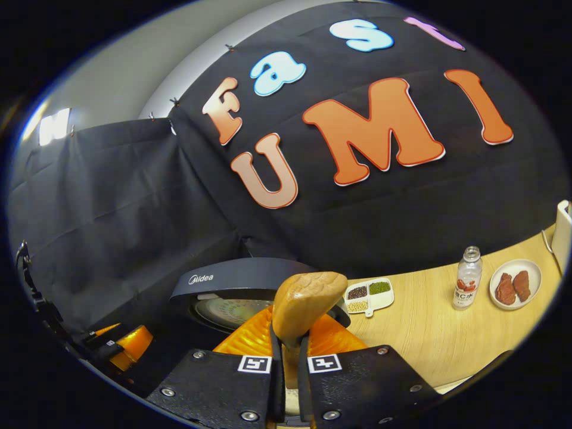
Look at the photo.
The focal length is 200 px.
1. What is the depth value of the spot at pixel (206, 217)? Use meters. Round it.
~0.93m
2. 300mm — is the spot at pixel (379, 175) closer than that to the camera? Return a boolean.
False
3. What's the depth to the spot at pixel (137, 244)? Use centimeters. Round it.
~81cm
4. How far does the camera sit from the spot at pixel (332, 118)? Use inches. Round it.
~20in
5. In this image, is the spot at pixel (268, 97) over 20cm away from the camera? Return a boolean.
True
